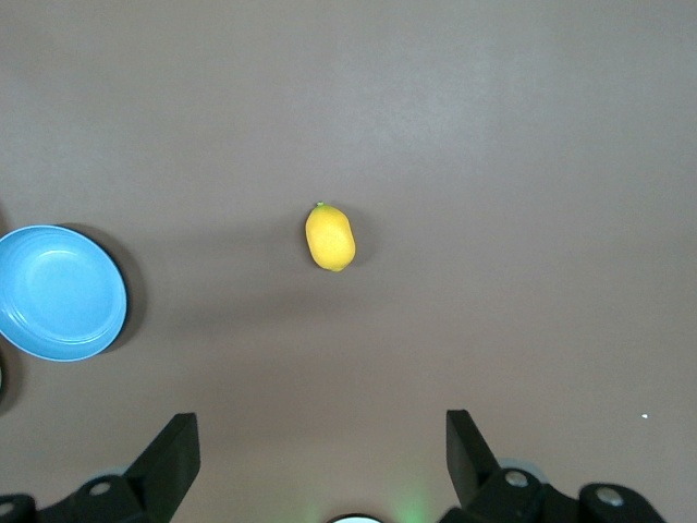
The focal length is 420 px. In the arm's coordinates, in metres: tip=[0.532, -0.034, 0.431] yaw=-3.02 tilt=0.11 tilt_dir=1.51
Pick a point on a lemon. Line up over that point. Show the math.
Lemon: pixel (330, 238)
Going straight down, the gripper lands at: (345, 244)
Gap right in the image: about -0.019 m
Gap up in the image: about 0.008 m
Image right, in the arm's axes = (cos(yaw), sin(yaw)) = (cos(-3.02), sin(-3.02)) = (-0.993, -0.121)
Image up, in the arm's axes = (-sin(yaw), cos(yaw)) = (0.121, -0.993)
Move = gap right * image right + gap up * image up = -0.019 * (-0.993, -0.121) + 0.008 * (0.121, -0.993) = (0.020, -0.006) m
New position = tip + move = (0.532, -0.034) + (0.020, -0.006) = (0.552, -0.040) m
Length of the move = sqrt(0.020^2 + (-0.006)^2) = 0.021 m
Lined up before moving (within 0.02 m)? 0.021 >= 0.02, so no
